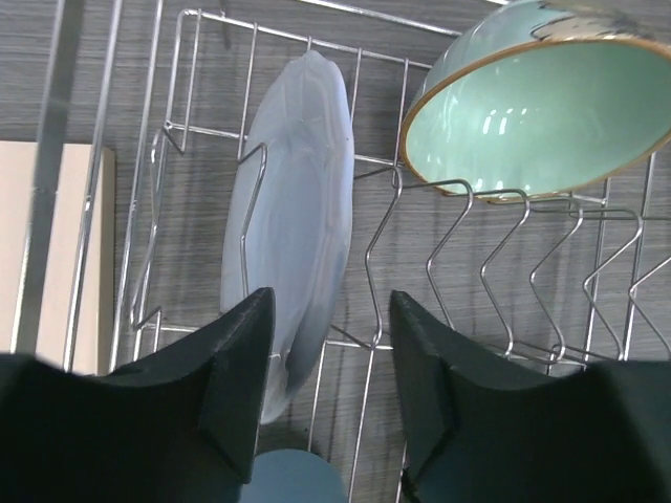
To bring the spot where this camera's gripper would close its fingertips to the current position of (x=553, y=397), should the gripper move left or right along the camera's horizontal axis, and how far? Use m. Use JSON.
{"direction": "right", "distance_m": 0.025}

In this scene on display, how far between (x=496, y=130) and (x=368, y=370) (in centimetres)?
16.5

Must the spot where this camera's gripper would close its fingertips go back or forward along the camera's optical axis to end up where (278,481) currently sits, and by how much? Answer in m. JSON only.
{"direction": "forward", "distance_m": 0.060}

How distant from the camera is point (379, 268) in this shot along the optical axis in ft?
0.882

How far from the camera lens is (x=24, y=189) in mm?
217

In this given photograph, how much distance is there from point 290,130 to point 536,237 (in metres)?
0.217

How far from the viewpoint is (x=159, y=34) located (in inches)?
9.48

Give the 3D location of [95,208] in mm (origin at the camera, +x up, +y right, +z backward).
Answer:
(23, -130, -220)

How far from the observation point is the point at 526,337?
0.949 ft

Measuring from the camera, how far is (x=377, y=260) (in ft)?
0.881

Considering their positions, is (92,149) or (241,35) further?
(241,35)

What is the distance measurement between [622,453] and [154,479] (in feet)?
0.197

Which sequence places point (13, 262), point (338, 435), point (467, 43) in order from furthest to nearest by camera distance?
point (338, 435) > point (13, 262) > point (467, 43)

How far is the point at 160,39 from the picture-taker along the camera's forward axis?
0.241 m

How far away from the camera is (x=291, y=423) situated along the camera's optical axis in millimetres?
260

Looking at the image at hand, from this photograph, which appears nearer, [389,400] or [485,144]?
[485,144]

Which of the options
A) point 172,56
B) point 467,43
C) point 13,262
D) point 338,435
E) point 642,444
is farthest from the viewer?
point 338,435

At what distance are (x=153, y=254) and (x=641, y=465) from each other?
250 mm

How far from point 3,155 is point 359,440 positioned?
0.265m

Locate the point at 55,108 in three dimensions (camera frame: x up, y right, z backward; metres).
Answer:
(0.081, -0.161, -0.231)

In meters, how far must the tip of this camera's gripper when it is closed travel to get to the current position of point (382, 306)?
0.126

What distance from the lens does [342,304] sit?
26.5cm

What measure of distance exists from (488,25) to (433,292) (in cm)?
16.4

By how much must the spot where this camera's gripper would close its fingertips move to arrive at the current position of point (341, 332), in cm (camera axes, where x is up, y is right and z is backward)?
(-3.5, 0.6, -11.6)

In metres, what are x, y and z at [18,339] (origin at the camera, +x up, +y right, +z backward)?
(-0.047, -0.171, -0.218)

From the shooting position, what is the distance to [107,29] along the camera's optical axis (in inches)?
9.29
